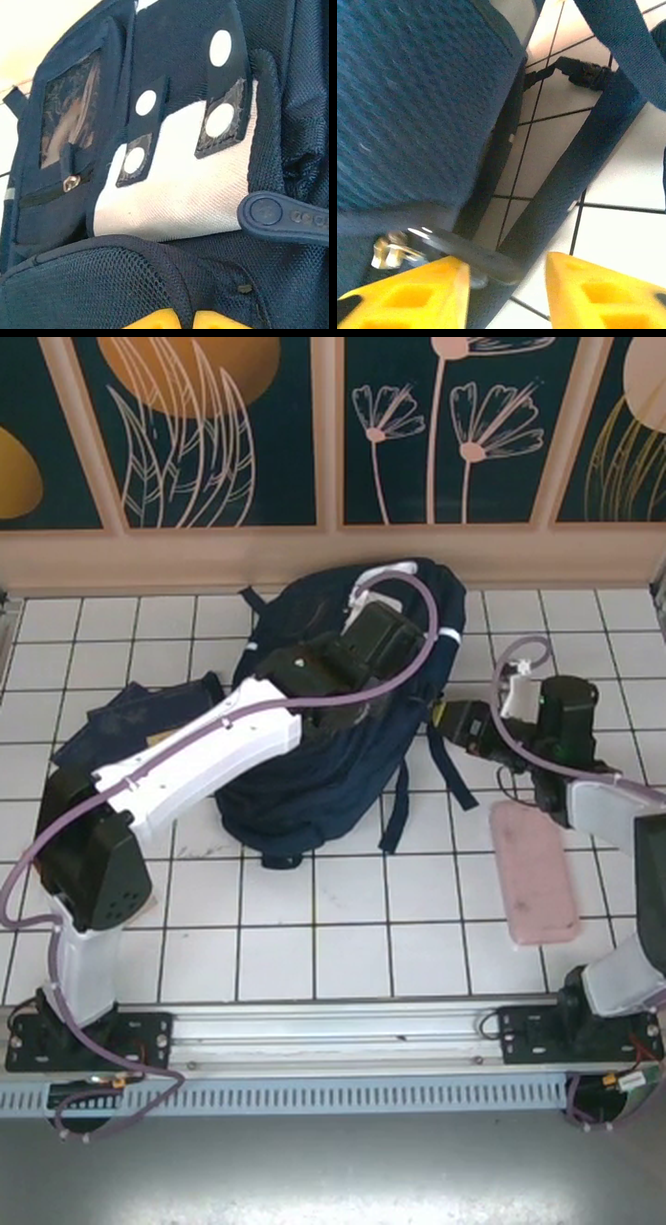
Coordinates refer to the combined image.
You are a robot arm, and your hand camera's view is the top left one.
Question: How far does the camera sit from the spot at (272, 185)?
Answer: around 11 cm

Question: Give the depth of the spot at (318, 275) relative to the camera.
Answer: around 10 cm

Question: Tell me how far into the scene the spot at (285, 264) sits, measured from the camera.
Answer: around 11 cm

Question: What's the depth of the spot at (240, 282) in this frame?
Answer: around 11 cm

